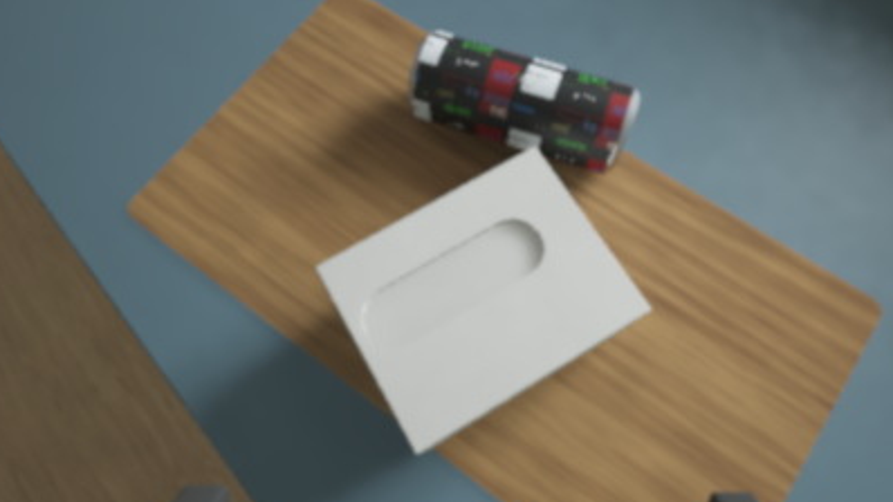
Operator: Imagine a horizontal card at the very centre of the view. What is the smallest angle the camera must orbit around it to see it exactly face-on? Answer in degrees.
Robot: 20
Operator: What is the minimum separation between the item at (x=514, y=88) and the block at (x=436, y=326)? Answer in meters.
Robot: 0.023
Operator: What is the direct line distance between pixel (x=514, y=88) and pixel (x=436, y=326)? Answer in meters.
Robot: 0.148
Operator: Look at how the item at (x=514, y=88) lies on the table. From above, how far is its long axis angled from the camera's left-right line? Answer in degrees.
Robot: 21
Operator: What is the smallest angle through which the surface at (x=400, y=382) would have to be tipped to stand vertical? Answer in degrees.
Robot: 90
